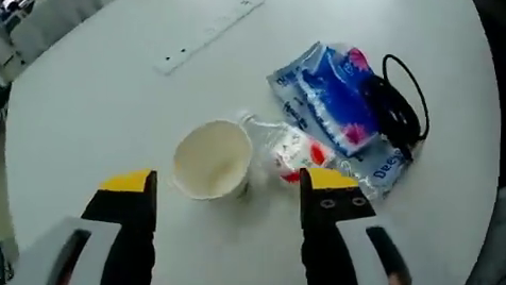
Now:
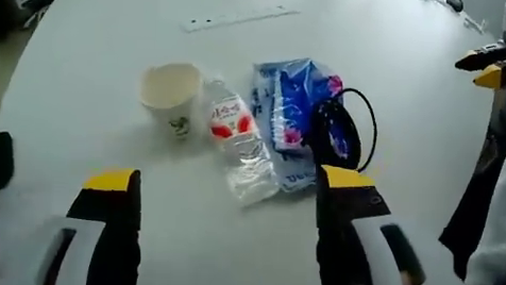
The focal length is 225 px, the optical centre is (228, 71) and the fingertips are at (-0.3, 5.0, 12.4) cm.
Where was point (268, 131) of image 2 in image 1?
[330, 142]
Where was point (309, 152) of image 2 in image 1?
[382, 139]
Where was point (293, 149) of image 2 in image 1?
[365, 145]
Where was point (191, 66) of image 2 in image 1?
[221, 122]
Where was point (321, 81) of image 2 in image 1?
[344, 61]
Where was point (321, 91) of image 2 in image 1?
[352, 72]
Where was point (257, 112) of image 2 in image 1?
[304, 127]
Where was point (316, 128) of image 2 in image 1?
[377, 112]
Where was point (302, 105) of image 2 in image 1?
[345, 96]
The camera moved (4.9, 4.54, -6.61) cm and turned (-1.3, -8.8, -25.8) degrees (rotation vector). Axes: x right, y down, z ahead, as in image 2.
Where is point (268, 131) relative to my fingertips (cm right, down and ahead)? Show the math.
Same point in image 1: (330, 142)
Lens distortion: too large to triangulate
Depth by eye ≈ 27.9 cm
Right of the camera ≈ 5.2 cm
Down from the camera ≈ 7.6 cm
From the fingertips = (right, down, depth) − fingertips = (5.2, 7.6, 27.9) − (-0.3, 5.0, 12.4) = (5.5, 2.6, 15.5) cm
Between the fingers? no
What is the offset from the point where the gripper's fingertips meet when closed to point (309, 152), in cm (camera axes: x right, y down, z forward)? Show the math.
Same point in image 1: (382, 139)
Lens distortion: too large to triangulate
Depth by eye ≈ 25.3 cm
Right of the camera ≈ 10.1 cm
Down from the camera ≈ 10.0 cm
From the fingertips = (right, down, depth) − fingertips = (10.1, 10.0, 25.3) − (-0.3, 5.0, 12.4) = (10.4, 5.0, 12.9) cm
Between the fingers? no
